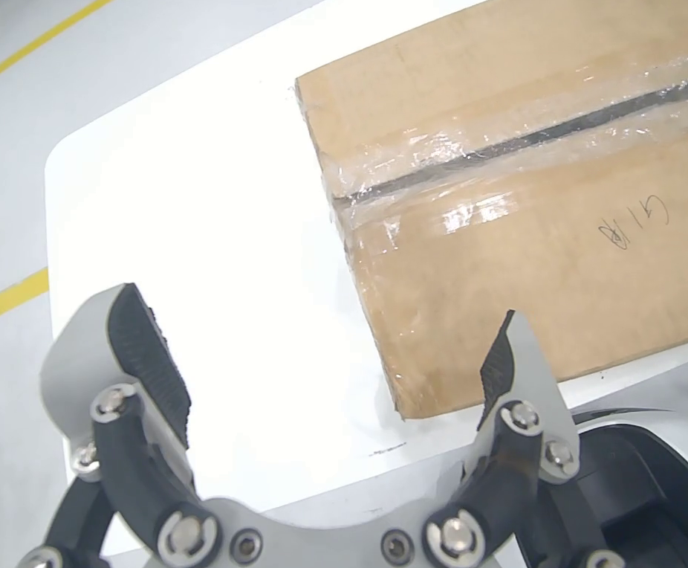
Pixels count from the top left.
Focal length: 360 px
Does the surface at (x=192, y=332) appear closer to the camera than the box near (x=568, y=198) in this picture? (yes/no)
no
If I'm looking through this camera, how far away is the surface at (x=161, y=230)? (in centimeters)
44.1 centimeters
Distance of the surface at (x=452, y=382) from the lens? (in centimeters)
18.2 centimeters
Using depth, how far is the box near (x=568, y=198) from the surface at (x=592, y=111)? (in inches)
2.1 inches
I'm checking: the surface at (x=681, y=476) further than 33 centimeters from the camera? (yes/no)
yes
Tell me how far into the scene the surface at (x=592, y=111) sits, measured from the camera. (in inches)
7.7 inches
